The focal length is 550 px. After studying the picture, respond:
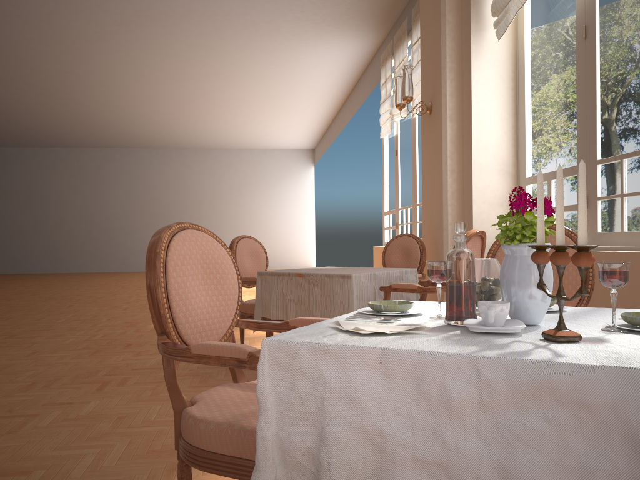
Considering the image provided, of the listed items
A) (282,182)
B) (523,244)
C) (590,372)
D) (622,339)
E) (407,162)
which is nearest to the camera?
(590,372)

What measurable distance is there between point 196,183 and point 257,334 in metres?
13.6

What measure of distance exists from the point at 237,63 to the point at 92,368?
702cm

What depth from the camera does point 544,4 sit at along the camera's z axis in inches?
147

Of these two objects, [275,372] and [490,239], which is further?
[490,239]

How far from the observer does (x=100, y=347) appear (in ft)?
15.4

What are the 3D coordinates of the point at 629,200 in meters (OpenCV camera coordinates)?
(1.62, -0.24, 2.90)

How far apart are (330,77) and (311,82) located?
0.51 metres

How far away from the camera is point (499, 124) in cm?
409

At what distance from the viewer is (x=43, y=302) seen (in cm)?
847

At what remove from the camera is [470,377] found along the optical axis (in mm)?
897

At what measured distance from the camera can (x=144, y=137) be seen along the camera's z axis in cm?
1610

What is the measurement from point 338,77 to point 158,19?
3811mm

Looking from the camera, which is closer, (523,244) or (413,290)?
(523,244)

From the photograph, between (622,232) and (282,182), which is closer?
(622,232)

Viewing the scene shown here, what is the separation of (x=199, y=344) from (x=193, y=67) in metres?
9.37

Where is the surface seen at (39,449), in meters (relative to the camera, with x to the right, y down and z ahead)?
(-1.19, 0.86, 2.35)

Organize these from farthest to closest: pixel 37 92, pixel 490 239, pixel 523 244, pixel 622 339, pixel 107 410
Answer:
pixel 37 92
pixel 490 239
pixel 107 410
pixel 523 244
pixel 622 339

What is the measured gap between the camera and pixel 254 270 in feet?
14.1

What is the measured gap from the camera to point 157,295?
1487 mm

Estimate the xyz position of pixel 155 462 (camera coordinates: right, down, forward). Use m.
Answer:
(-0.65, 0.85, 2.19)

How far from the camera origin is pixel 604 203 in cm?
311

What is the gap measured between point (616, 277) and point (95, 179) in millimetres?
18556
